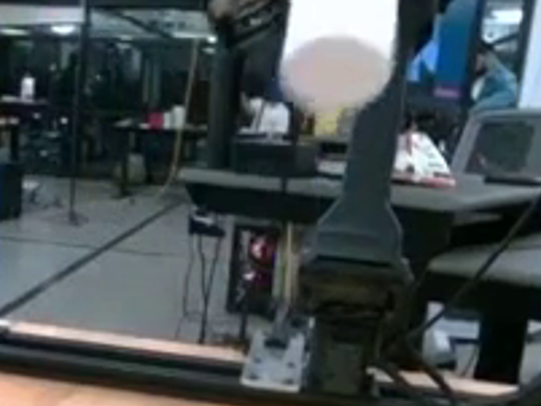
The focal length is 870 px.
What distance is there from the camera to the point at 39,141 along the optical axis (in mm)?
5095

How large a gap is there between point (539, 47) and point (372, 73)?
470.7cm

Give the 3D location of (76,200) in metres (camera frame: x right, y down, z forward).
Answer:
(-1.124, -0.023, 5.001)

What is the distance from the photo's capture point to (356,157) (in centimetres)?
78.2

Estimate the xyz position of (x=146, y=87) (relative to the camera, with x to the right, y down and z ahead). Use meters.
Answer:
(-0.727, -0.663, 5.107)

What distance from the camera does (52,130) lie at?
16.701 ft

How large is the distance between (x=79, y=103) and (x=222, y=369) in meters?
4.300

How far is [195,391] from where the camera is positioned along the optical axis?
77.4 centimetres

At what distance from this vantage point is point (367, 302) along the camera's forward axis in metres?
0.752

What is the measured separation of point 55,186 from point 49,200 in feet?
0.308

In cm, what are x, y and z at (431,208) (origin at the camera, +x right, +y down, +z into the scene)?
(20.5, 1.2, 125.1)

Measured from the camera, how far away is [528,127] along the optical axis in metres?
2.131

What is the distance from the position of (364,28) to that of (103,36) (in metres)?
4.887

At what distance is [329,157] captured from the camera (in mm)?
1135

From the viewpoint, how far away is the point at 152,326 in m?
3.090

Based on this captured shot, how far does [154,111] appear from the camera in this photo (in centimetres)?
510.4
